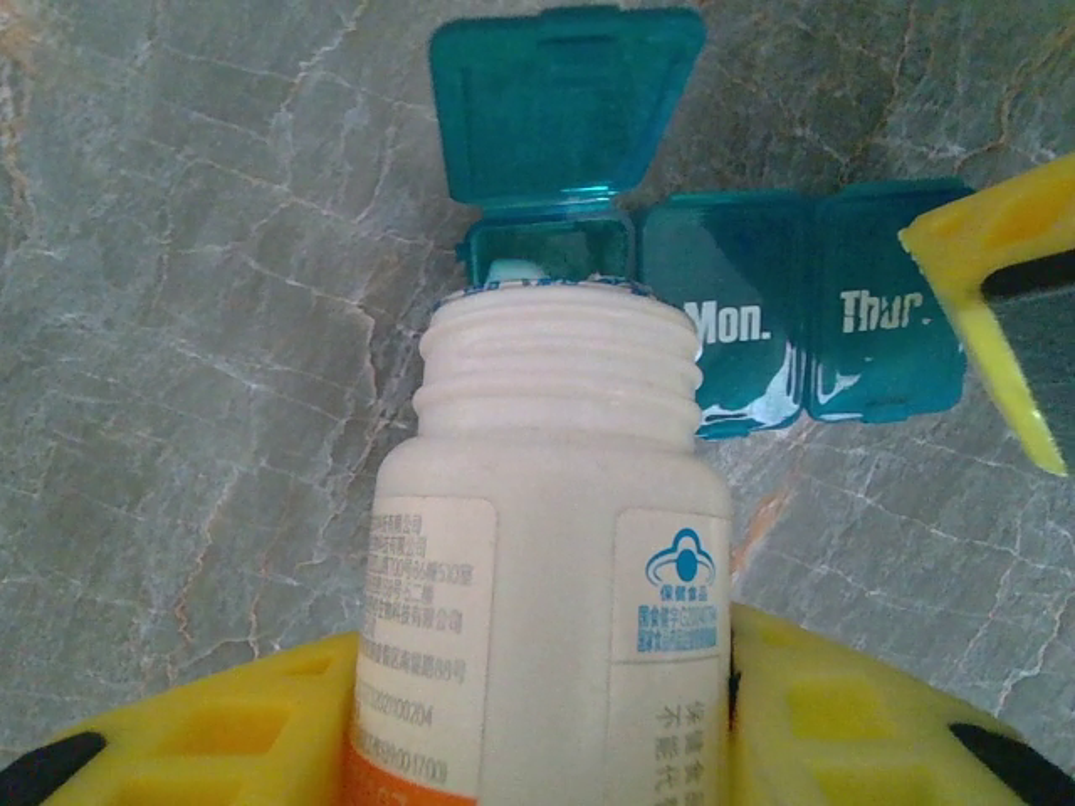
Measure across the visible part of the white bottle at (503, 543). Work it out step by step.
Physical size: about 3.9 cm
Endpoints: (370, 543), (726, 543)
Apparent size = 726 - 370 = 356 px
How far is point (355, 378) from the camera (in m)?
0.129
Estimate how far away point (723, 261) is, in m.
0.106
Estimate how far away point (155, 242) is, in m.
0.119
